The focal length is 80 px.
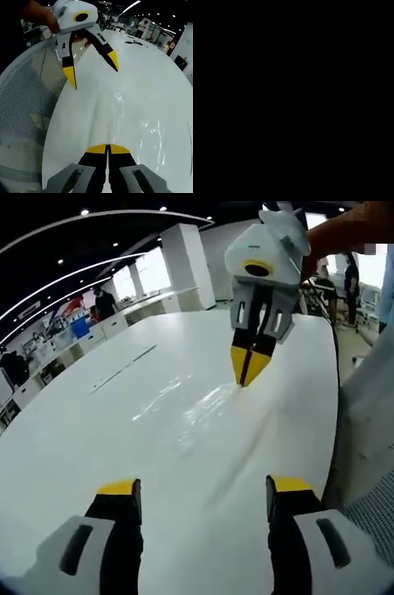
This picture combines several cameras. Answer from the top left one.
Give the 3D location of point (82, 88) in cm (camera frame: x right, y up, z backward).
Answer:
(-4.6, 2.5, -26.8)

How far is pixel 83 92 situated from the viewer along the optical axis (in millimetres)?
260

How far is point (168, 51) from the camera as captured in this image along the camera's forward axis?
6.731 feet

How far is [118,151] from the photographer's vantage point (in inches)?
3.08

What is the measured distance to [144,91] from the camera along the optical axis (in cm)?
29.2

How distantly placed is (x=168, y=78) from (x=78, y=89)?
0.571 metres

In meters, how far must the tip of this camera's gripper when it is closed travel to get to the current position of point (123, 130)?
0.091

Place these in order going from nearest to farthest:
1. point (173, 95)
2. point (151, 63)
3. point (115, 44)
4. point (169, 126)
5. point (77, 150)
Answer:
1. point (77, 150)
2. point (169, 126)
3. point (173, 95)
4. point (151, 63)
5. point (115, 44)

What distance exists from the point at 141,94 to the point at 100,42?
0.232m

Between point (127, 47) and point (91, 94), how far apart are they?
23.12 inches

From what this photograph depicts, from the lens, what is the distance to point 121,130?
0.198 m

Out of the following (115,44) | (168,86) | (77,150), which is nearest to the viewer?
(77,150)

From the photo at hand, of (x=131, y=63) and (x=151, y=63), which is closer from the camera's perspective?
(x=131, y=63)

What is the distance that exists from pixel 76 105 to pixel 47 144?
0.133 metres

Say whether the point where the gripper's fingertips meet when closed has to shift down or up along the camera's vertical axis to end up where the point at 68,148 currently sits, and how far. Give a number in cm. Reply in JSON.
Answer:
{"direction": "down", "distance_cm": 5.1}

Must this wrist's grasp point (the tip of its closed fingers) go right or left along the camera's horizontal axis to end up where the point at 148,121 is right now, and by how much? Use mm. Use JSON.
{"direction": "right", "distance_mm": 131}

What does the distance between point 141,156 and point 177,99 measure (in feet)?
1.253

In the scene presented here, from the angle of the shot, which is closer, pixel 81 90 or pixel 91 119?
pixel 91 119

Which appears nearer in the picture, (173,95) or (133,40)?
(173,95)

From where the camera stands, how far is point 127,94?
272mm

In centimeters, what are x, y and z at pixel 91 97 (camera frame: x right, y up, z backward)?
(-1.4, -0.3, -25.1)

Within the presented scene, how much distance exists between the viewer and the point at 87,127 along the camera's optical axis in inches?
7.76

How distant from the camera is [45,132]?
0.176 m

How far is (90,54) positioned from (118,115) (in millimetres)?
354

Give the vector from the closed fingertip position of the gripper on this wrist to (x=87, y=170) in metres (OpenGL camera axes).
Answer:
(-0.037, 0.010, 0.074)

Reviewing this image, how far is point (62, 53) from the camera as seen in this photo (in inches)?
5.53

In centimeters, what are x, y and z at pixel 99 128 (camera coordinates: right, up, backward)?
(0.6, -7.9, -19.7)
